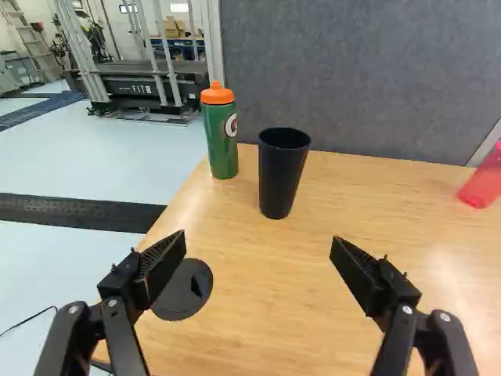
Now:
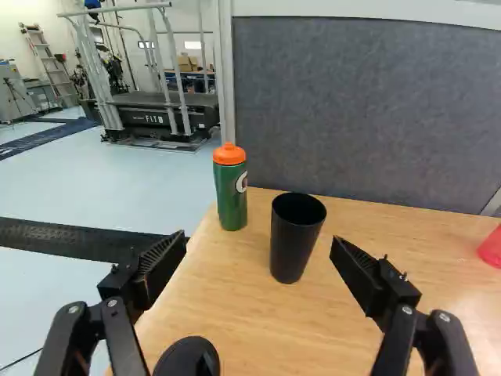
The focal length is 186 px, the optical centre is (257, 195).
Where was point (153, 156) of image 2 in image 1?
[143, 129]
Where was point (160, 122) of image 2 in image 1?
[148, 92]
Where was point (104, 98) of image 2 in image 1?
[87, 67]
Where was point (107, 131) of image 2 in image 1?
[93, 103]
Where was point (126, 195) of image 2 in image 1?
[118, 168]
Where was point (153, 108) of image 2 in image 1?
[139, 77]
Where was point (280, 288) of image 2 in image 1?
[270, 222]
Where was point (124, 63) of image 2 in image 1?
[106, 31]
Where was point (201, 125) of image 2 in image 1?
[192, 96]
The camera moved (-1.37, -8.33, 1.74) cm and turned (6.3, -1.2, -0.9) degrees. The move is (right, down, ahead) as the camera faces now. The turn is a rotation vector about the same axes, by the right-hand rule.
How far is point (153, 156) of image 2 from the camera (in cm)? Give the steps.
In image 1: (143, 129)
Lens distortion: small
Corrected for the turn = (143, 129) rotated by (-6.3, 1.2, 0.9) degrees = (153, 150)
Parallax in y = 150 - 156 = -6 px, too small to triangulate
Estimated depth: about 257.3 cm
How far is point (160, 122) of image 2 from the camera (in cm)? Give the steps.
In image 1: (148, 92)
Lens distortion: small
Corrected for the turn = (148, 92) rotated by (-6.3, 1.2, 0.9) degrees = (160, 117)
Parallax in y = 117 - 122 = -5 px, too small to triangulate
Estimated depth: about 258.1 cm
